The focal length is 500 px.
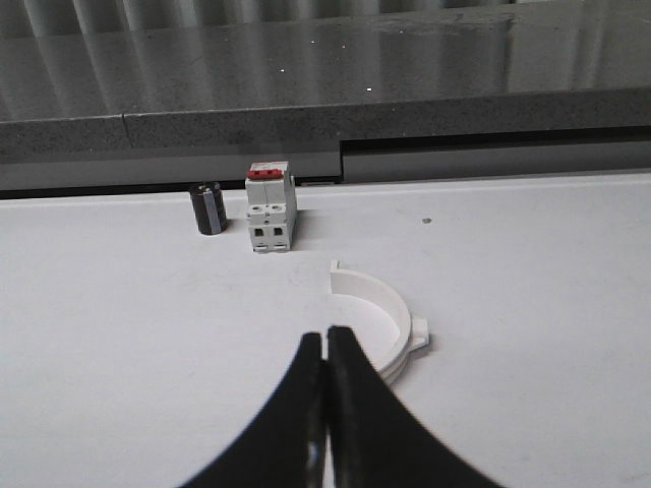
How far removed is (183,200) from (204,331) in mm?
235

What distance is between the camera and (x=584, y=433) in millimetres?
282

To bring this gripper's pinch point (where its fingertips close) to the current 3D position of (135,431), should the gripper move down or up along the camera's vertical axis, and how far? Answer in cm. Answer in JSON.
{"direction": "down", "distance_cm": 8.9}

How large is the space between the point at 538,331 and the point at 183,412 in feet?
0.804

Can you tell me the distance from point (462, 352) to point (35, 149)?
1.648 feet

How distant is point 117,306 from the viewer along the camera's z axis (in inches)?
16.34

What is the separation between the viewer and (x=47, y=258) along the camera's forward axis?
0.488 metres

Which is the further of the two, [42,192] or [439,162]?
[42,192]

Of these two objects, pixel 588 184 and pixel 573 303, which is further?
pixel 588 184

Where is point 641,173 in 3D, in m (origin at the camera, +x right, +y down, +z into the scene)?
(0.345, -0.064, 0.547)

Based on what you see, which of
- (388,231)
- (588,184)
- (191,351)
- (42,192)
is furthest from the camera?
(42,192)

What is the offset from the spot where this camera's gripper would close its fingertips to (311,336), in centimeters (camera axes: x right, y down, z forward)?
(-0.5, -0.9, -0.7)

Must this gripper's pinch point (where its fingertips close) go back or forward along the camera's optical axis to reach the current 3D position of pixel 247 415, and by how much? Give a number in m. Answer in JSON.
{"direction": "forward", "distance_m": 0.194}

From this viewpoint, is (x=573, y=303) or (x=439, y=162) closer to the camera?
(x=573, y=303)

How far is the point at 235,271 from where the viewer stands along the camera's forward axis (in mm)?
444

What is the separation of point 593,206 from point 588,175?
0.241 ft

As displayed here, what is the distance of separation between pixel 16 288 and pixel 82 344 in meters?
0.121

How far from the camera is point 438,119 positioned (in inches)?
20.57

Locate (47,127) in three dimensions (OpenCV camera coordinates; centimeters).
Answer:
(-29.8, -11.4, 54.9)

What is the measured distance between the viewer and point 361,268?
435 mm

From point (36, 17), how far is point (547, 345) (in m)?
1.201

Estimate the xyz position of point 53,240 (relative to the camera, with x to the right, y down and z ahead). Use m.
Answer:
(-0.276, 0.008, 0.519)

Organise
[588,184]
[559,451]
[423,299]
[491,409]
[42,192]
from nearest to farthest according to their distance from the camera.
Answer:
[559,451], [491,409], [423,299], [588,184], [42,192]

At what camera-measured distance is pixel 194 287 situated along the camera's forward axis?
0.430 metres

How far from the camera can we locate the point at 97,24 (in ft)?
3.588

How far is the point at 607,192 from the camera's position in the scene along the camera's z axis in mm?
515

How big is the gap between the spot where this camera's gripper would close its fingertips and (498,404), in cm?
22.5
